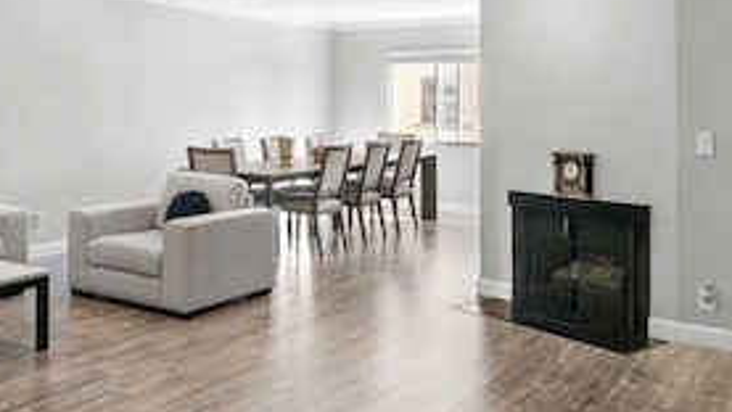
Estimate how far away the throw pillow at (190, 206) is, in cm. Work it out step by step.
Edge pixels: (162, 216), (212, 206)
Physical size ≈ 35.3 cm
Size in the image = √((212 - 162)² + (216 - 206)²) = 51 px
Focal length ≈ 800 px
Distance from the camera = focal length × physical size / size in the image = 800 × 35.3 / 51 = 553.7 cm
